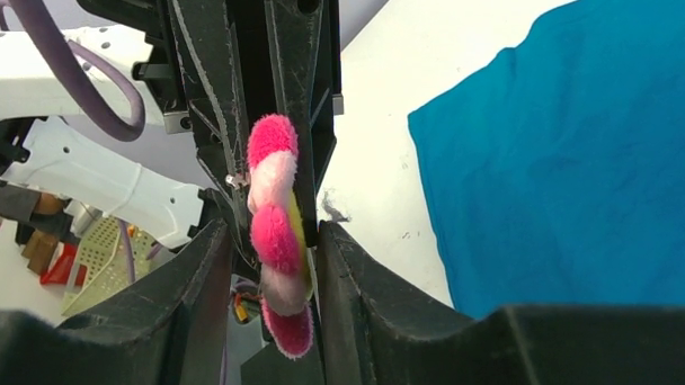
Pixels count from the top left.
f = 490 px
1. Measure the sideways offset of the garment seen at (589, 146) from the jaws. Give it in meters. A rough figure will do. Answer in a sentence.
Centering the tool tip on the garment seen at (589, 146) calls for a sideways translation of 0.24m right.
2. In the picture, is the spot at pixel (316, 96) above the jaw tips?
Yes.
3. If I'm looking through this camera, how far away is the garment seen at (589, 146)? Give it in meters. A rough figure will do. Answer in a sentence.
Looking through the camera, the garment seen at (589, 146) is about 0.37m away.
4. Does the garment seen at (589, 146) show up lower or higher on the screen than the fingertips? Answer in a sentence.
In the image, the garment seen at (589, 146) appears higher than the fingertips.
